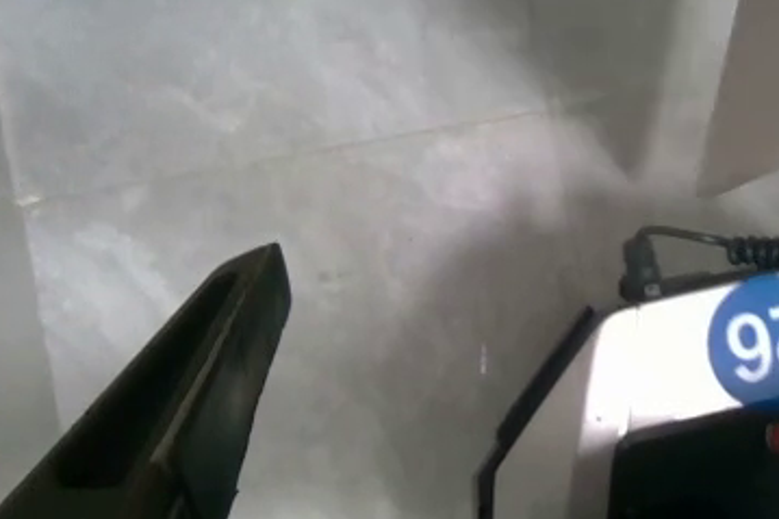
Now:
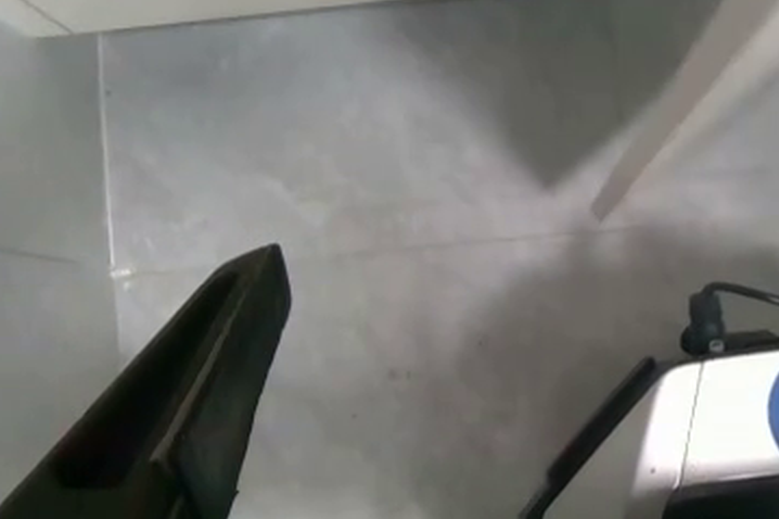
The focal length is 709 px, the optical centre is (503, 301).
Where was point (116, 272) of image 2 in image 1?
[22, 200]
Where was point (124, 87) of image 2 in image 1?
[10, 4]
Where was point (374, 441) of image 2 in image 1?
[312, 348]
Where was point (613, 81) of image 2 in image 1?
out of view
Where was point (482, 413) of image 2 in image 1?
[419, 309]
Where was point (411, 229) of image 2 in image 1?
[329, 129]
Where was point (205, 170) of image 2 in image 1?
[106, 85]
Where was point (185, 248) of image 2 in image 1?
[94, 168]
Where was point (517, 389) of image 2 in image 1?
[452, 282]
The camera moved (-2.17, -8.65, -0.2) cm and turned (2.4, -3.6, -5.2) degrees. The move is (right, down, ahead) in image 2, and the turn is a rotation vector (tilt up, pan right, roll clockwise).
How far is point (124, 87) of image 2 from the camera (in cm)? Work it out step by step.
Match in image 1: (10, 4)
Lens distortion: too large to triangulate
Depth by eye ≈ 77.7 cm
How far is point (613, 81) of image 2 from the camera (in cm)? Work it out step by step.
Match in image 1: out of view, so can't triangulate
Depth by eye ≈ 77.1 cm
